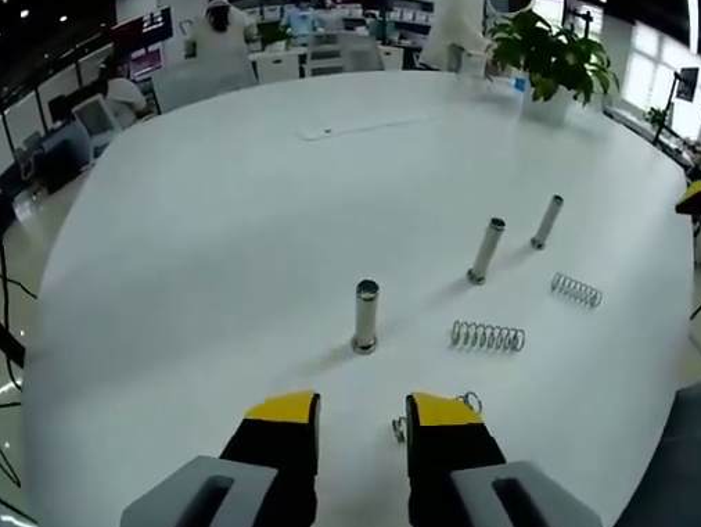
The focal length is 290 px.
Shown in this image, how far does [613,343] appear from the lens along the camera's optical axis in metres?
0.170

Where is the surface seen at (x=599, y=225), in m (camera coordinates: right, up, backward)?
(0.331, 0.051, -0.286)

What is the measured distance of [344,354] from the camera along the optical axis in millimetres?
186

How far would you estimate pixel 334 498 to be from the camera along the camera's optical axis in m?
0.121

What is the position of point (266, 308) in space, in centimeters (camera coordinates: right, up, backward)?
(-6.3, -3.4, -21.2)

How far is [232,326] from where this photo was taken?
201 mm

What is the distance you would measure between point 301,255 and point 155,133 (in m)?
0.640

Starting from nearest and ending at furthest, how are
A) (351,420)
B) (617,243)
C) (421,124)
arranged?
1. (351,420)
2. (617,243)
3. (421,124)

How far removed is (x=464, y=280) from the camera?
8.98 inches

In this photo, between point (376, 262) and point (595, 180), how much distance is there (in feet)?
1.542

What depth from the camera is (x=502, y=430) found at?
0.141m

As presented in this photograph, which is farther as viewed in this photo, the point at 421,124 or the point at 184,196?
the point at 421,124

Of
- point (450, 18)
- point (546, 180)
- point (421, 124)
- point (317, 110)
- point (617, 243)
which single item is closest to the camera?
point (617, 243)

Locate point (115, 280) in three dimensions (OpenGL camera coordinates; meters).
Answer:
(-0.243, -0.018, -0.232)

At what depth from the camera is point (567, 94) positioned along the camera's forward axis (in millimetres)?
546

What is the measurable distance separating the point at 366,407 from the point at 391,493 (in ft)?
0.182

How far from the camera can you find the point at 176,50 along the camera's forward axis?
201.4 centimetres

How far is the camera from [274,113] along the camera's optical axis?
0.564m

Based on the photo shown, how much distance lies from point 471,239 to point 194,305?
25.5cm

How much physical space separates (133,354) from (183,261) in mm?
103

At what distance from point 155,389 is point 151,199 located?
28.5 cm

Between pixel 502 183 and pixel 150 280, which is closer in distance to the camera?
pixel 150 280
